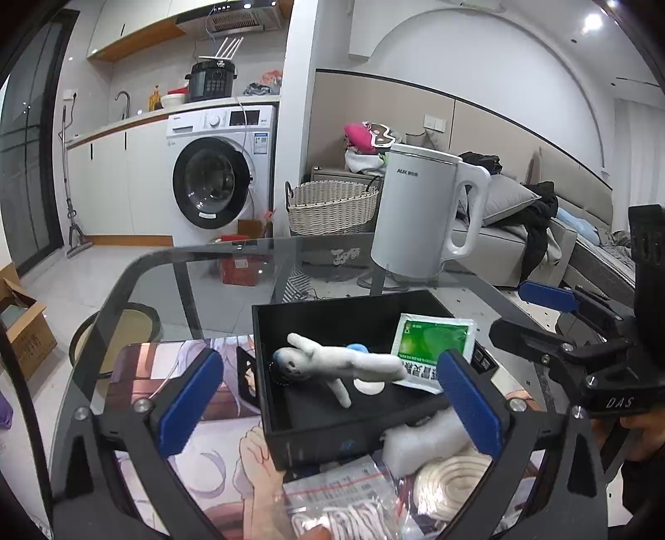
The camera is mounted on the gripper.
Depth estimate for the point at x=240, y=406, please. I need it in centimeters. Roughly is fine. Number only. 20
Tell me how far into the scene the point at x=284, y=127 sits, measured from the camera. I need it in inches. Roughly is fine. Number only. 43
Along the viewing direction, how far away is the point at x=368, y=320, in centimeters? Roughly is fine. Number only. 25
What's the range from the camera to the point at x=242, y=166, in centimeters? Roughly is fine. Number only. 106
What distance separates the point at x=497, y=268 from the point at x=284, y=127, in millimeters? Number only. 1370
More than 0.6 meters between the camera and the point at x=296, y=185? Yes.
